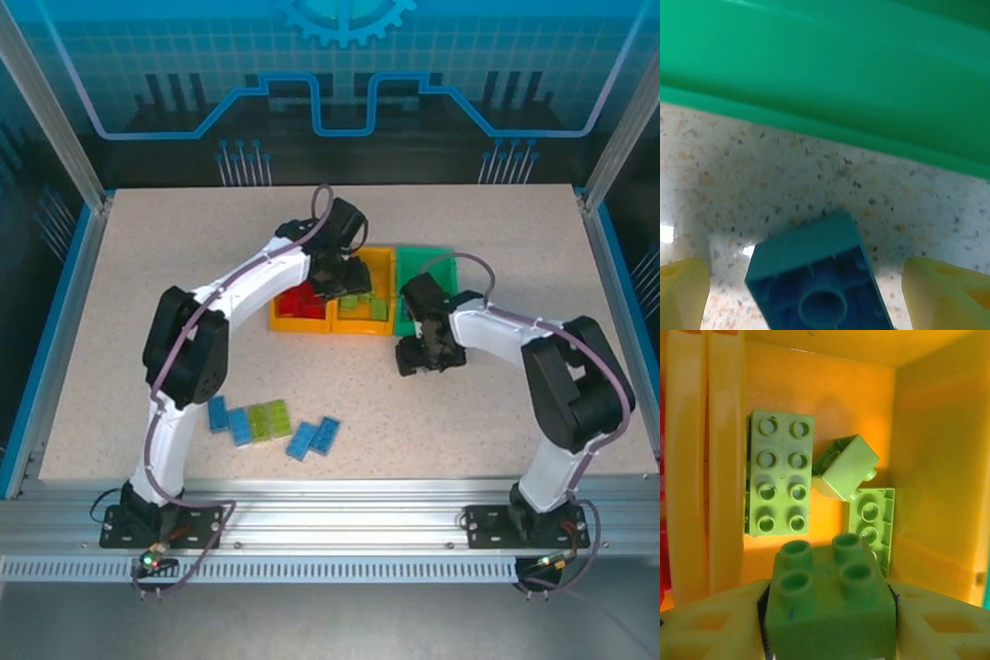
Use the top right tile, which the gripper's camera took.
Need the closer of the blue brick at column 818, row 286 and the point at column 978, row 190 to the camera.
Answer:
The blue brick at column 818, row 286.
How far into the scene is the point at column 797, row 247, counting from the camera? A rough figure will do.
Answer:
79 mm.
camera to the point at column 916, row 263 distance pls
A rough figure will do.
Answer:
86 mm.
